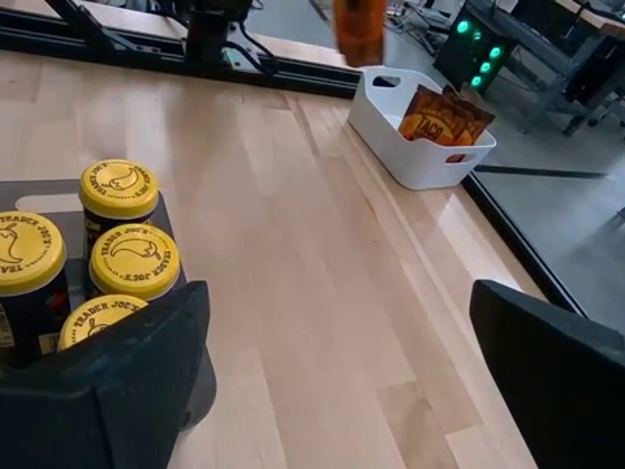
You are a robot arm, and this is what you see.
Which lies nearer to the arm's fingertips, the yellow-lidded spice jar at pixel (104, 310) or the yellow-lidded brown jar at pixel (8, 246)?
The yellow-lidded spice jar.

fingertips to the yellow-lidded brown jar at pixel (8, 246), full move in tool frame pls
Left by 6.5 inches; down by 1.2 inches; forward by 4.4 inches.

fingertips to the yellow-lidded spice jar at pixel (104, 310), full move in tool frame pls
Left by 4.3 inches; down by 2.3 inches; forward by 3.7 inches.

